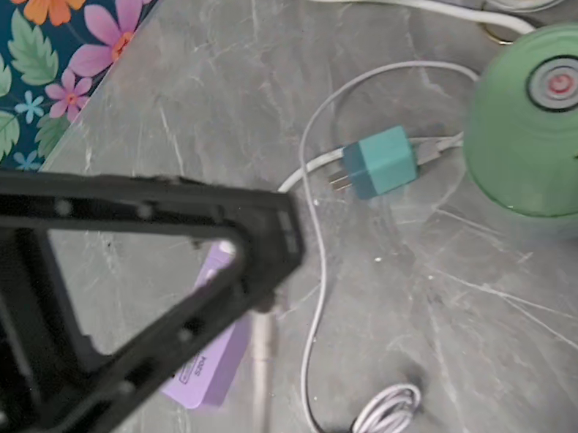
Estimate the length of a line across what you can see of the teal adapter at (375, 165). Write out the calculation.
Real span ≈ 4.2 cm
Edge pixels: (365, 137), (386, 193)
Span in pixels = √((386 - 365)² + (193 - 137)²) = 60 px
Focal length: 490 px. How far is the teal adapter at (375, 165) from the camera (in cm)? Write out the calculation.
Distance = focal length × real span / span in pixels = 490 × 4.2 / 60 = 34.3 cm
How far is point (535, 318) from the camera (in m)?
0.31
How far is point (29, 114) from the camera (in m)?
0.59
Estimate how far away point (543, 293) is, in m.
0.31
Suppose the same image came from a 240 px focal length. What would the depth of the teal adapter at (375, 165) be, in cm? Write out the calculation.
Distance = focal length × real span / span in pixels = 240 × 4.2 / 60 = 16.8 cm
